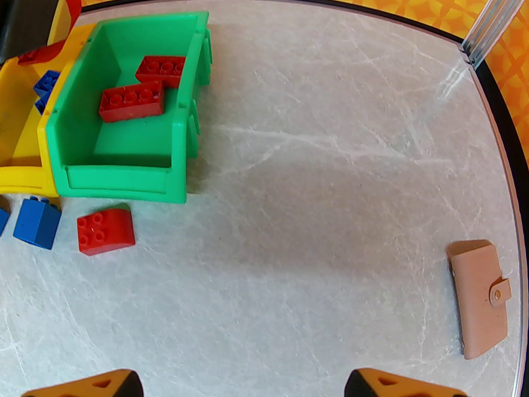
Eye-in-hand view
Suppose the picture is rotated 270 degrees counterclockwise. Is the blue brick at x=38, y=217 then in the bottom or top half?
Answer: top
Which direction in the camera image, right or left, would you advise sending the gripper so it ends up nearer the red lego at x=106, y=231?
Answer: left
